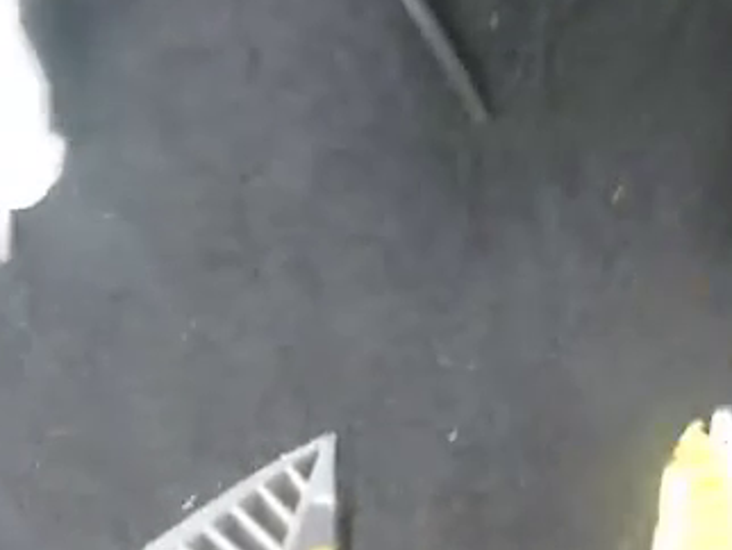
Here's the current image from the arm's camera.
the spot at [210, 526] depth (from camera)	11 centimetres
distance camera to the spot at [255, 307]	16 centimetres
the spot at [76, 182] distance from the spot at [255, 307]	3 centimetres
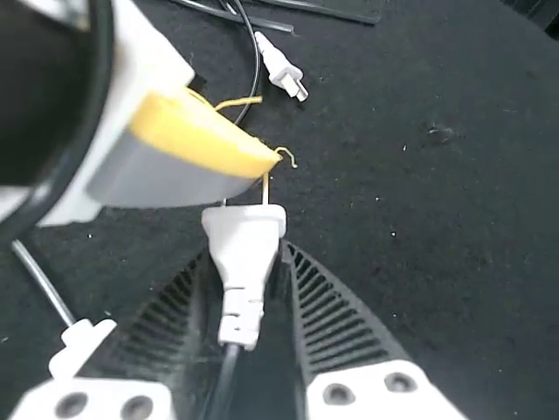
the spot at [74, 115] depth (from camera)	6 centimetres
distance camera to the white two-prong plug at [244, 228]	11 centimetres
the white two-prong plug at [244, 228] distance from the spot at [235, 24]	20 centimetres
